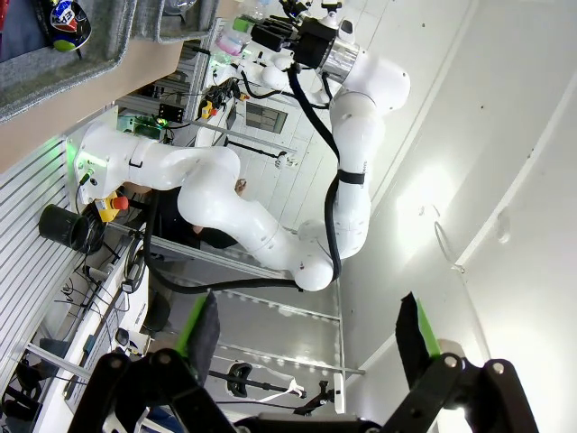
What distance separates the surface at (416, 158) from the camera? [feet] 10.1 ft.
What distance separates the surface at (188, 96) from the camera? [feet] 5.5 ft.
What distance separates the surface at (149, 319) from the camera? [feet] 8.6 ft.
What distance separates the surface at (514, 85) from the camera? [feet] 5.9 ft.
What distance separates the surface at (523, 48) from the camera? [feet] 5.6 ft.
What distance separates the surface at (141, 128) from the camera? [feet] 7.6 ft.
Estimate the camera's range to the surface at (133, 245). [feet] 3.4 ft.
